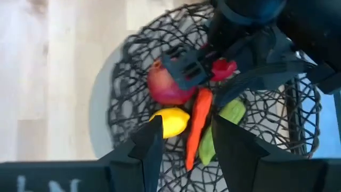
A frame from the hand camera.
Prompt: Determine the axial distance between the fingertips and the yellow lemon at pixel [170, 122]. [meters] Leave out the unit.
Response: 0.135

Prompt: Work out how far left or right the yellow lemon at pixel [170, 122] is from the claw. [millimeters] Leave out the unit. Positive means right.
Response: -12

